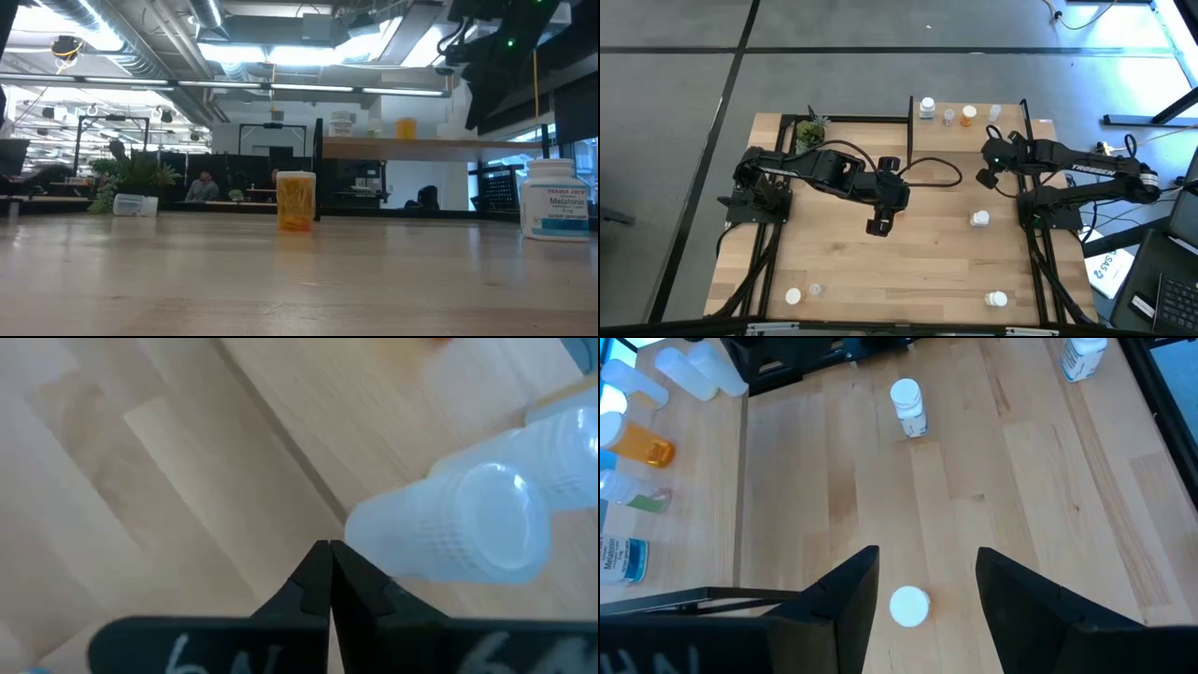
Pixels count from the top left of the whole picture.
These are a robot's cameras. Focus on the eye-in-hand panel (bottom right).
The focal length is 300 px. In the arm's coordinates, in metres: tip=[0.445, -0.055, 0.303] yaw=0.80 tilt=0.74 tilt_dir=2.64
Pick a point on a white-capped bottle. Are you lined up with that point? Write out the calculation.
White-capped bottle: pixel (910, 604)
Going straight down, the gripper lands at: (968, 603)
Error right in the image ≈ -0.061 m
Error up in the image ≈ -0.003 m
Image right, in the arm's axes = (cos(yaw), sin(yaw)) = (cos(0.80), sin(0.80)) = (0.697, 0.717)
Image up, in the arm's axes = (-sin(yaw), cos(yaw)) = (-0.717, 0.697)
Move = error right × image right + error up × image up = -0.061 × (0.697, 0.717) + (-0.003) × (-0.717, 0.697) = (-0.040, -0.046) m
New position = tip + move = (0.445, -0.055) + (-0.040, -0.046) = (0.405, -0.101) m
Distance to move = √((-0.040)² + (-0.046)²) = 0.061 m
Lined up (within 0.02 m)? 0.061 ≥ 0.02, so no
